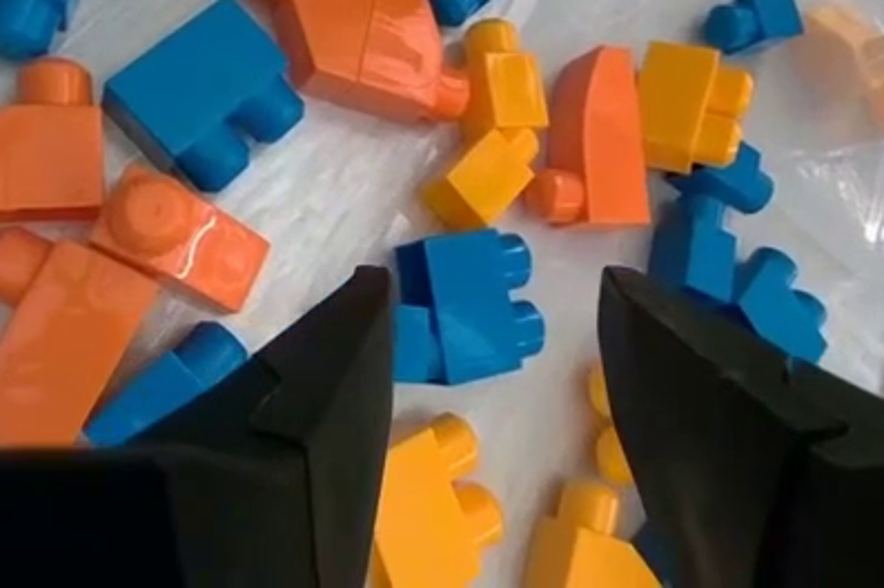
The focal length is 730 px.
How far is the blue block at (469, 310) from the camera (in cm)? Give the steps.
True size ≈ 6.5 cm
Endpoints: (469, 232), (469, 381)
Apparent size = 381 - 232 = 149 px
Distance = focal length × true size / apparent size = 730 × 6.5 / 149 = 31.8 cm
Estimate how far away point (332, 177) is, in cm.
33.6
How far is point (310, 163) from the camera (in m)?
0.333
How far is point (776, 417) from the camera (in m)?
0.064
